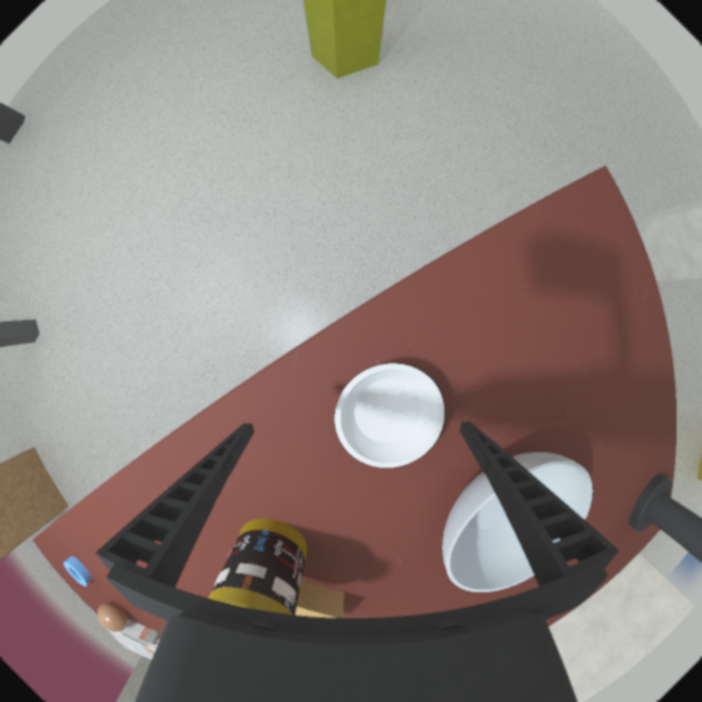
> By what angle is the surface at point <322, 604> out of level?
Around 90 degrees.
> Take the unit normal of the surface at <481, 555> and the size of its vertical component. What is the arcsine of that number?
Around 33 degrees.
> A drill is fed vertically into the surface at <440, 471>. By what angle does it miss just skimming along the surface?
Around 90 degrees.
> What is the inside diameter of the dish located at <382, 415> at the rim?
Around 63 mm.
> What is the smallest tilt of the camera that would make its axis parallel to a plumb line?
Around 6 degrees.
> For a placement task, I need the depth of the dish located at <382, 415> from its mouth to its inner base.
Around 14 mm.
